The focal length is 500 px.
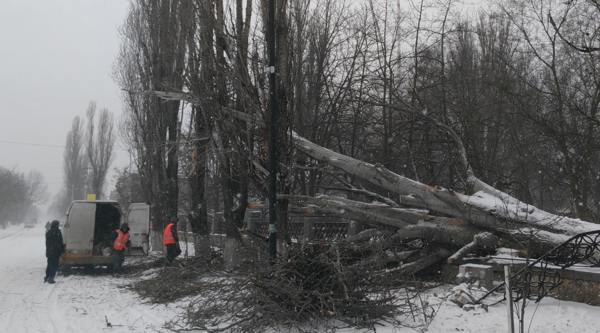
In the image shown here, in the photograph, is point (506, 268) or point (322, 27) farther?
point (322, 27)

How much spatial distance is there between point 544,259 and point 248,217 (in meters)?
13.2

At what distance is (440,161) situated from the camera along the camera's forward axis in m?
13.4

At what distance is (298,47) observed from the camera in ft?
47.9

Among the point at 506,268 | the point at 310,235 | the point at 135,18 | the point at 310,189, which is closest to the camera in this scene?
the point at 506,268

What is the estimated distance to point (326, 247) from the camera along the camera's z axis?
278 inches

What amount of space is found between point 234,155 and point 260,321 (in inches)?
191

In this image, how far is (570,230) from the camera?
26.2ft

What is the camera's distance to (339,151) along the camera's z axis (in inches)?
612

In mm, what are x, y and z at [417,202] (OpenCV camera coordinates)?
(2132, 651, 9062)

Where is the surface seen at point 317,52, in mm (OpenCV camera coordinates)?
(574, -3737, 16411)

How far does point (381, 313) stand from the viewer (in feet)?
20.8

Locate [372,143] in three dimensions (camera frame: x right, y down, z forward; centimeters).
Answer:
(235, -73, 1610)

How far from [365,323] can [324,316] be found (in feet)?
1.71

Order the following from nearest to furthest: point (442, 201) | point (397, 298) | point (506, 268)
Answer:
point (506, 268) → point (397, 298) → point (442, 201)

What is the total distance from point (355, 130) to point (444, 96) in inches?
110

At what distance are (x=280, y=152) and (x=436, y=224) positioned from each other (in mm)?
3137

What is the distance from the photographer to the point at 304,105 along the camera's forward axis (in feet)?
52.5

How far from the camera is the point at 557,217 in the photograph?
802 cm

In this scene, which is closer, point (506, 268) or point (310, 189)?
point (506, 268)

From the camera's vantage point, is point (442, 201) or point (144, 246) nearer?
point (442, 201)

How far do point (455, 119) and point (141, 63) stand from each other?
12.1 metres

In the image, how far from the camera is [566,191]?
19447 mm
